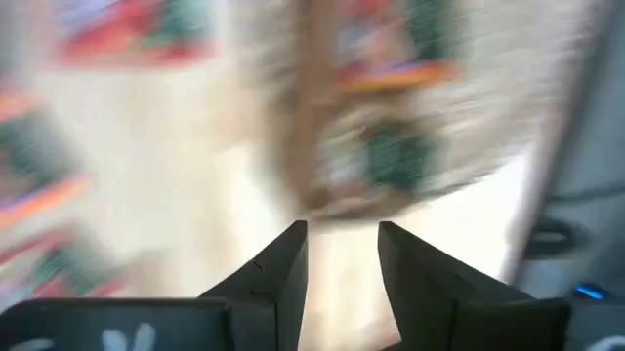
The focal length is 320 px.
**Question:** Checking: how far is the spot at pixel 570,98 from my camera right now in centimetres? Number only.
**Answer:** 37.1

**Question:** Checking: how far is the spot at pixel 48,146 from my camera right now in centimetres? Number only.
**Answer:** 18.3

**Question:** Checking: how far is the spot at pixel 457,144 from my camera right now in centimetres? Number only.
**Answer:** 32.7

**Question:** Checking: how far is the spot at pixel 459,191 from my camera right now in centimetres? Number only.
**Answer:** 36.3

**Question:** Checking: how far is the spot at pixel 416,55 from my camera right now in centimetres? Number only.
**Answer:** 26.1

**Question:** Checking: how far is the spot at pixel 393,242 from my camera right now in centimetres? Number only.
**Answer:** 8.9

**Question:** I'd like the distance from the camera to the spot at pixel 345,259. Use centimetres. Number only.
**Answer:** 32.4

**Question:** How far is the spot at pixel 457,144 away from the spot at pixel 416,55 in centimetres? Number only.
**Answer:** 11.4

